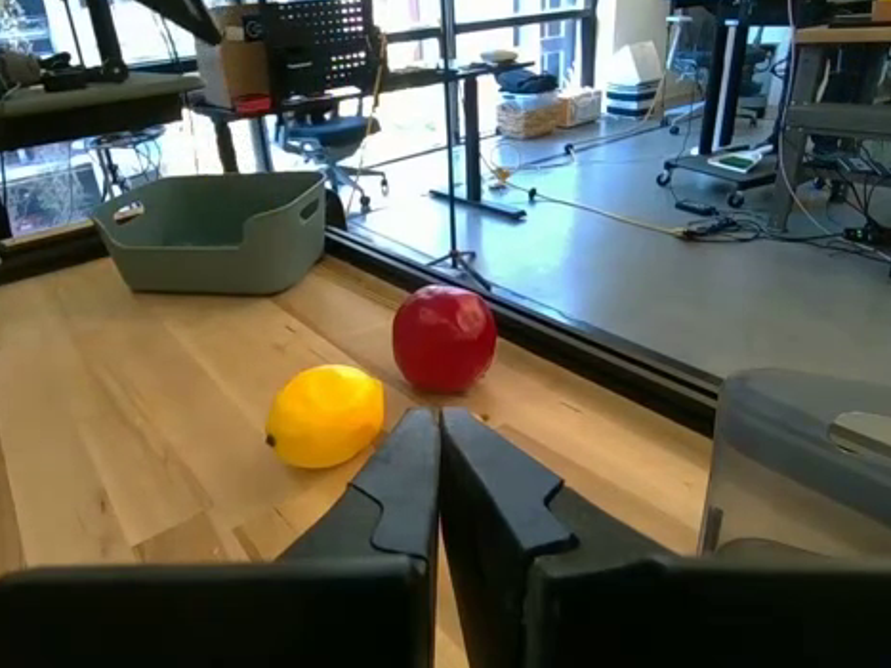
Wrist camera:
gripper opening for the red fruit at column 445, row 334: 0.063 meters
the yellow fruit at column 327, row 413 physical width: 0.059 meters
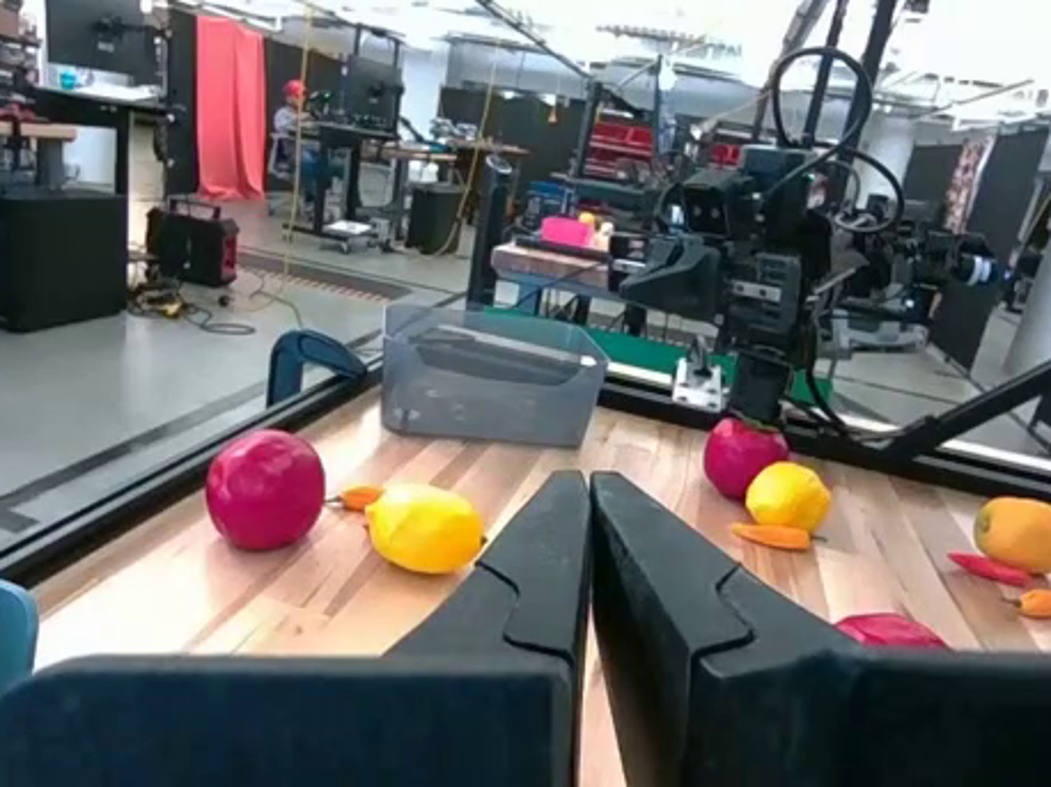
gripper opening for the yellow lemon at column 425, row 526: 0.065 meters
